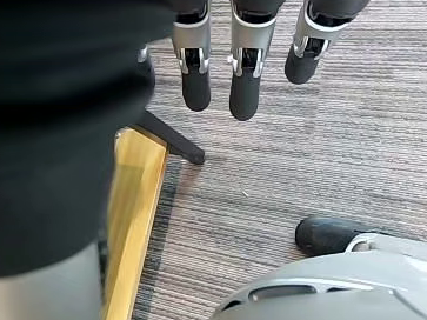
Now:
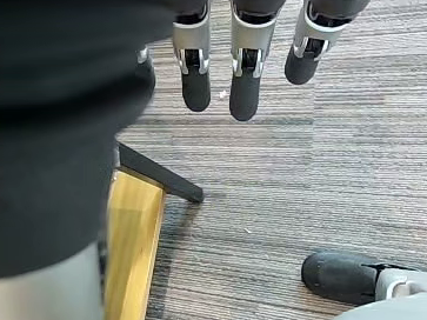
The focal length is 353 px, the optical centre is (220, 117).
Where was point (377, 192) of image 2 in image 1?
[375, 164]
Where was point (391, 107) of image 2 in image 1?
[398, 82]
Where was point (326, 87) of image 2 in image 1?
[335, 58]
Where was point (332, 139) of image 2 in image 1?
[336, 110]
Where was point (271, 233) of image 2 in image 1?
[268, 197]
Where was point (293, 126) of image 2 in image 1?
[299, 95]
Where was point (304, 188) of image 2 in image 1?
[303, 157]
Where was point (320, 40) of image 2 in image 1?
on the gripper
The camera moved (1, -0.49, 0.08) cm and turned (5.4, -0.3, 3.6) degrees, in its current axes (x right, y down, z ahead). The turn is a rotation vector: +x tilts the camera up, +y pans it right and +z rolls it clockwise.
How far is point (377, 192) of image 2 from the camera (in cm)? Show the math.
Match in image 1: (375, 164)
Lens distortion: small
Without the rotation = (375, 164) rotated by (-5.4, 0.3, -3.6) degrees = (383, 188)
Shift in x = 383 − 377 = 6 px, too small to triangulate
Depth by eye ≈ 51.4 cm
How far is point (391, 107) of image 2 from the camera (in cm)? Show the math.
Match in image 1: (398, 82)
Lens distortion: small
Without the rotation = (398, 82) rotated by (-5.4, 0.3, -3.6) degrees = (398, 104)
Shift in x = 398 − 391 = 7 px, too small to triangulate
Depth by eye ≈ 55.0 cm
